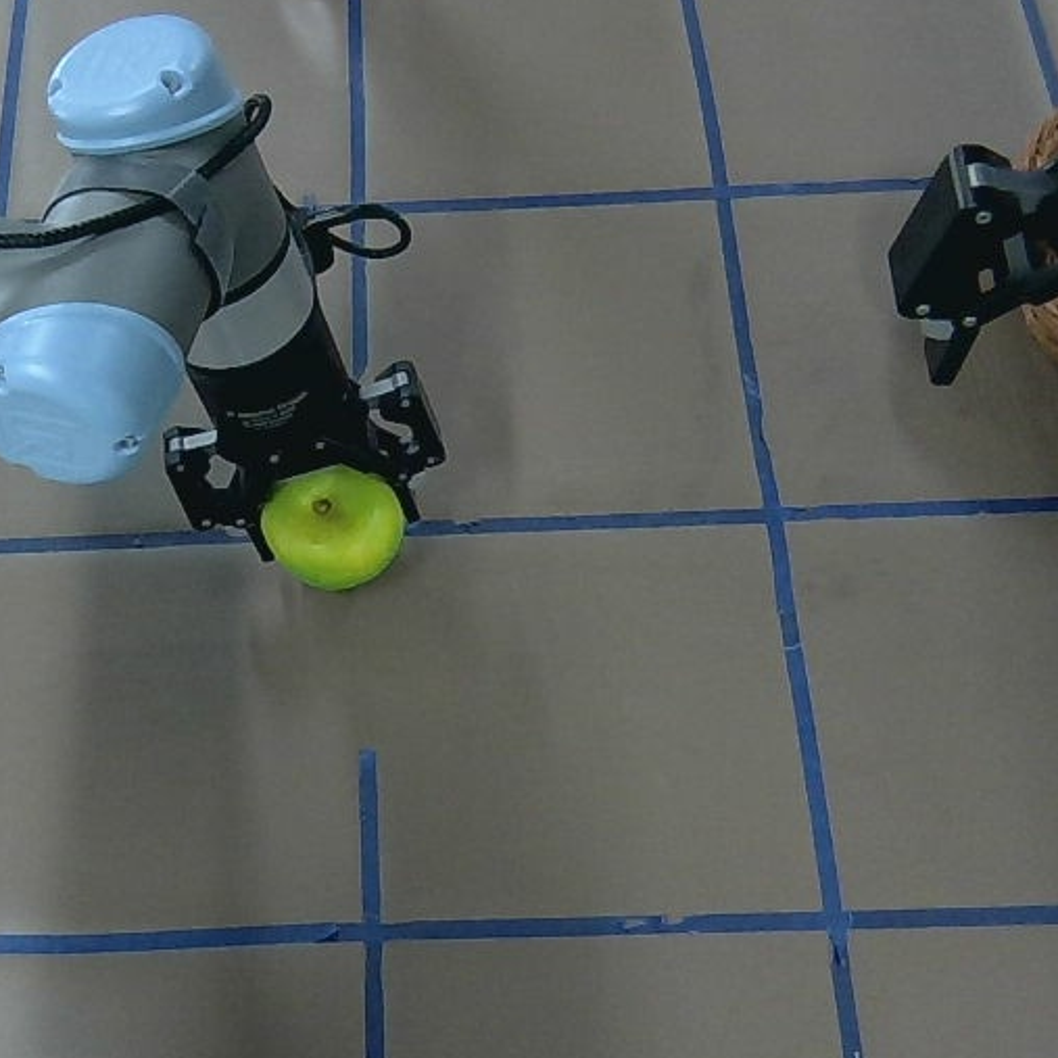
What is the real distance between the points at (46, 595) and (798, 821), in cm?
45.1
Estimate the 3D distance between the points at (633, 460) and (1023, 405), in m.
0.243
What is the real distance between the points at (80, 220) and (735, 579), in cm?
46.7
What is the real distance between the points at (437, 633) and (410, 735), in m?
0.066
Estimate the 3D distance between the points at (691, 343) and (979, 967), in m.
0.402
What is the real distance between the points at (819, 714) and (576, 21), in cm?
52.7
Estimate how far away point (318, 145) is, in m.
1.004
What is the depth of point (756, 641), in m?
0.840
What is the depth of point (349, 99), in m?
1.027
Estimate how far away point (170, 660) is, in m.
0.860
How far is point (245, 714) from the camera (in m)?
0.839
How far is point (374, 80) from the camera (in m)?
1.030
